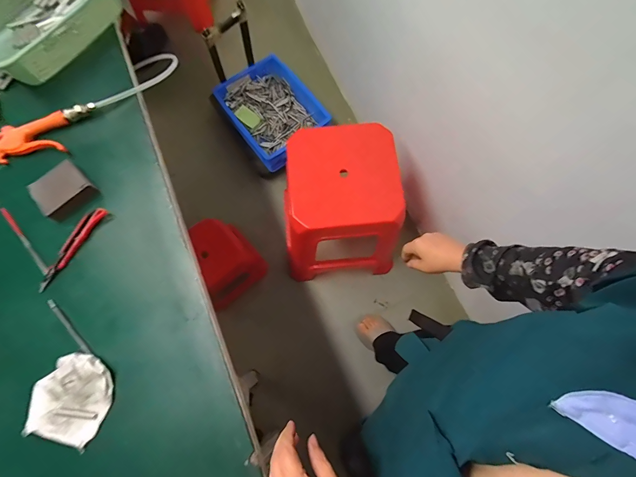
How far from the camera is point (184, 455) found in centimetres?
44.4

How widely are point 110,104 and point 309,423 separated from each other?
3.719 feet

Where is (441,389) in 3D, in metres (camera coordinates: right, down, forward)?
(0.111, 0.136, 0.283)

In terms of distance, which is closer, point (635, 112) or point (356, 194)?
point (635, 112)

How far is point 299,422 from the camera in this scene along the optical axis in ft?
3.760

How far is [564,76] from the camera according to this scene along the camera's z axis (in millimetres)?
446

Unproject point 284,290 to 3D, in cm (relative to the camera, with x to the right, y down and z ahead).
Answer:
(-13.5, 20.8, 125.6)

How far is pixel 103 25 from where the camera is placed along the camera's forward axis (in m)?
0.652

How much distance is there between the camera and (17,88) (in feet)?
2.074

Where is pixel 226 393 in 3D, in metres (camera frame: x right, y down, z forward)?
(-0.133, 0.226, 0.457)

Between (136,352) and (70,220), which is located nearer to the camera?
(136,352)

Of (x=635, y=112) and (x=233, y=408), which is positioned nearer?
(x=635, y=112)

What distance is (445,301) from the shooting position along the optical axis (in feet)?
4.026

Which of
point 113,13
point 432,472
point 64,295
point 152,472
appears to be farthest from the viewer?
point 113,13

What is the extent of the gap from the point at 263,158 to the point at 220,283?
51.0 cm

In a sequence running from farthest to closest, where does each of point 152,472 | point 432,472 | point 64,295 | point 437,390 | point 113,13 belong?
point 113,13
point 64,295
point 152,472
point 437,390
point 432,472

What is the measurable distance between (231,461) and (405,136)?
958 mm

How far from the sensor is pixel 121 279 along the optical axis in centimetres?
51.3

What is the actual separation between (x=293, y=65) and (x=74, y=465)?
1.937 metres

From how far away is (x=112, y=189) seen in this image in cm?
55.5

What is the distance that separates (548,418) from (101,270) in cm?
59.4

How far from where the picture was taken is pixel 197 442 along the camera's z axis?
448 mm

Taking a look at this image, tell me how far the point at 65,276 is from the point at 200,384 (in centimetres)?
28.7
